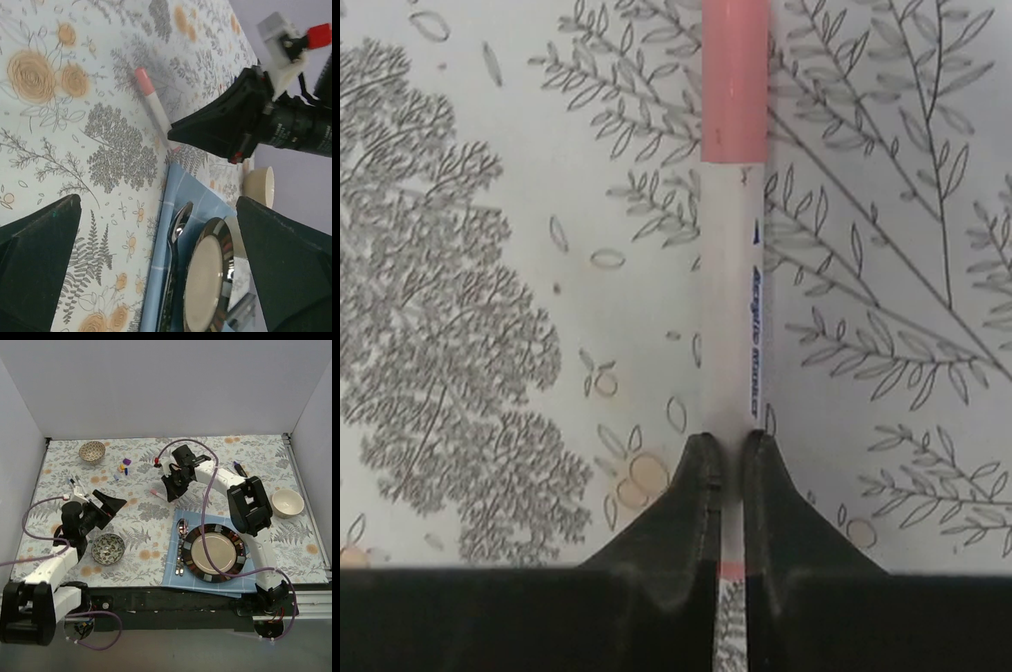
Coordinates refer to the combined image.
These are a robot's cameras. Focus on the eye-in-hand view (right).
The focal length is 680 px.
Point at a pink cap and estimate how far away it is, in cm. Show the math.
Location: (735, 97)
Edges: (702, 74), (770, 74)
Size in pixels = 770 - 702 = 68 px
True size ≈ 1.3 cm
Depth = focal length * true size / size in pixels = 680 * 1.3 / 68 = 13.0 cm
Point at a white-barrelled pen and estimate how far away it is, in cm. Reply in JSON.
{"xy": [730, 310], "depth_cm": 13.9}
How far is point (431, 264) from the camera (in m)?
0.156
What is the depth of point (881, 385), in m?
0.147
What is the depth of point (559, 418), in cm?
16.3
